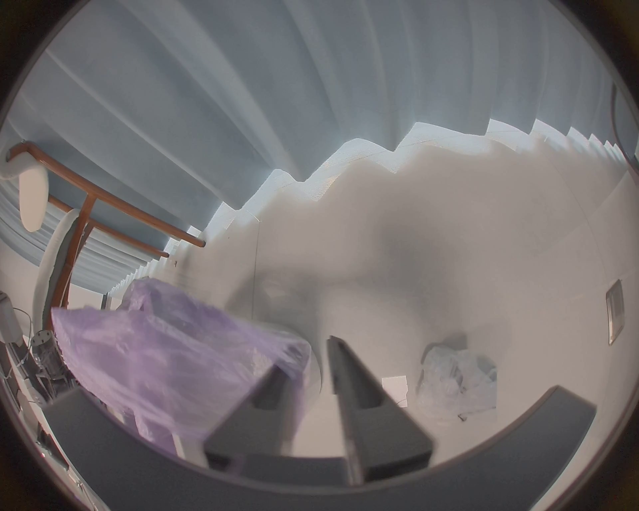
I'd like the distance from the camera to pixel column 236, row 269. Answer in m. 0.42 metres
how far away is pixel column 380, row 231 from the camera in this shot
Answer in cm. 30 centimetres
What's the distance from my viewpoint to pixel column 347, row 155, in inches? 16 inches
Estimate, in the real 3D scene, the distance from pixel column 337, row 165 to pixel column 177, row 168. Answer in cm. 43 centimetres
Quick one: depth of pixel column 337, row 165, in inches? 16 inches
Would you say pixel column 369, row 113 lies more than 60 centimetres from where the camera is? No
